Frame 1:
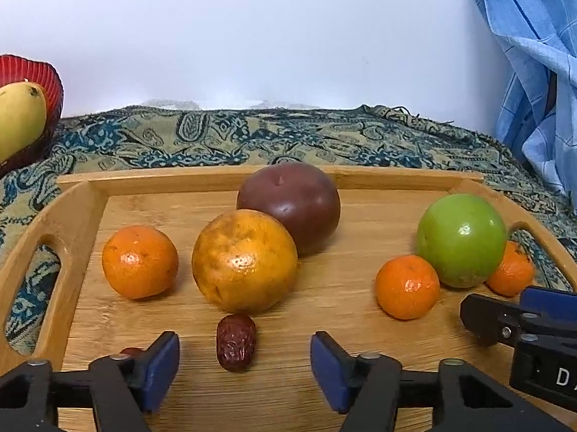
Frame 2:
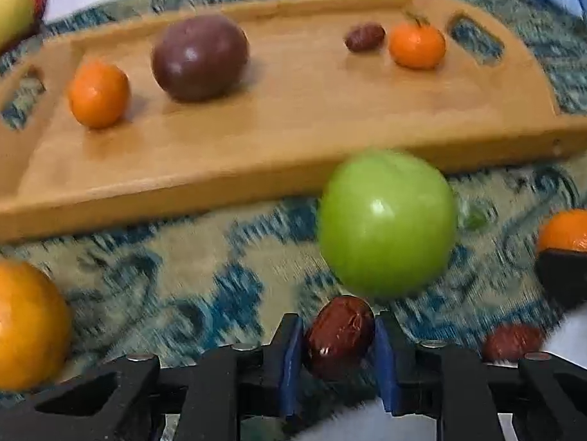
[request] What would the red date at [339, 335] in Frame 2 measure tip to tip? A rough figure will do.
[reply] 0.03 m
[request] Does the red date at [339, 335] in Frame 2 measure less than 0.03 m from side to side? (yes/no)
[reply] yes
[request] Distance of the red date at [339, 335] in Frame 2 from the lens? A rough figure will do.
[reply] 0.13 m
